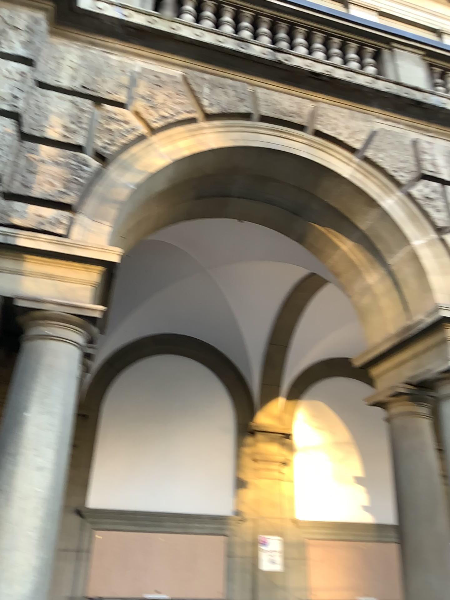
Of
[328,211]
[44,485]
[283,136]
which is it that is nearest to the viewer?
[44,485]

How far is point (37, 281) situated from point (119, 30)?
2.36 m

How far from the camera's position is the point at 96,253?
3.16 m

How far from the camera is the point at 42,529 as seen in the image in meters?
2.52

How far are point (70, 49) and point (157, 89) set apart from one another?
74cm

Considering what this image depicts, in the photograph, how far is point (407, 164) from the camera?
436 cm

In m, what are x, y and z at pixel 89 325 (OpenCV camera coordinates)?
(-0.85, 0.20, 3.13)

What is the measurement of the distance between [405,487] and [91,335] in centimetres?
281

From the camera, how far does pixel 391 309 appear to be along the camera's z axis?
14.8ft

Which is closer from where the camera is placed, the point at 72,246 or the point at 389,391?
the point at 72,246

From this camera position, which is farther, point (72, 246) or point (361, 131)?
point (361, 131)

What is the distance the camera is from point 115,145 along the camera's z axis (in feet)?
12.1

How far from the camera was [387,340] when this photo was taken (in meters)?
4.41

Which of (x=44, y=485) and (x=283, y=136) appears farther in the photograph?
(x=283, y=136)

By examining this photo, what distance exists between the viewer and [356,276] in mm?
4840

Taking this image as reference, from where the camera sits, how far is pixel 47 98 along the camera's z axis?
3.58 meters

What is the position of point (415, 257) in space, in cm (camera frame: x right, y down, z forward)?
(157, -30, 411)

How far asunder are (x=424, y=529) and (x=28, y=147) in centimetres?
394

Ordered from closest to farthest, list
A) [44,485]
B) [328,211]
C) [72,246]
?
[44,485]
[72,246]
[328,211]

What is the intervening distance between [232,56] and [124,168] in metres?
1.61

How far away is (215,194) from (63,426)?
2.64m

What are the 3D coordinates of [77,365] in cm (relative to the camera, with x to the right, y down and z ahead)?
(-90, 44, 304)

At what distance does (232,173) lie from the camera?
14.4ft
